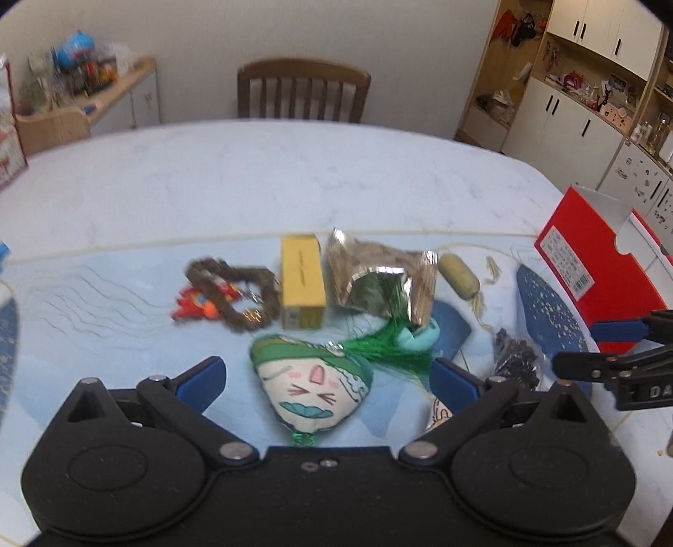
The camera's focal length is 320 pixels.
quick one: does the yellow carton at x=302, y=285 move right or left to get to the brown scrunchie?
1: left
2: right
-> 1: left
Is the measured width of the yellow carton at x=302, y=285 above 0.74 inches?
1: No
2: Yes
-> 2: Yes
